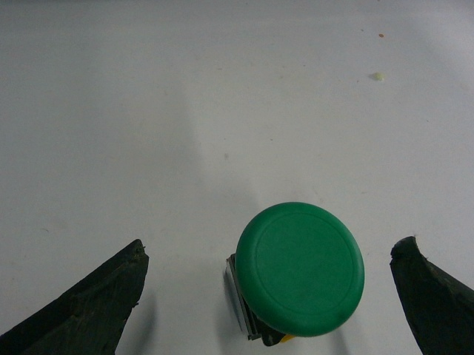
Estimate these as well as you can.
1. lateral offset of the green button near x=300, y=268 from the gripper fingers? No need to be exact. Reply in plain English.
8 millimeters right or so.
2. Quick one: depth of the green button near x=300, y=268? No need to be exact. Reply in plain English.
The camera is 83 millimeters from the green button near x=300, y=268.
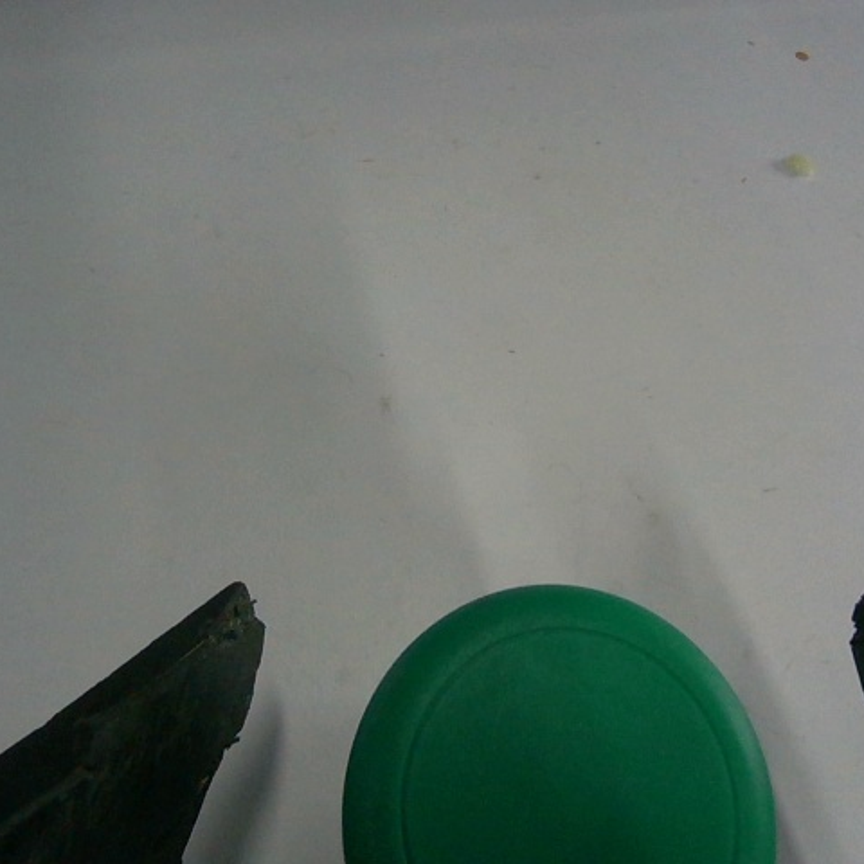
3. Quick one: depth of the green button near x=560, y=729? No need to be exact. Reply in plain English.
The camera is 69 millimeters from the green button near x=560, y=729.
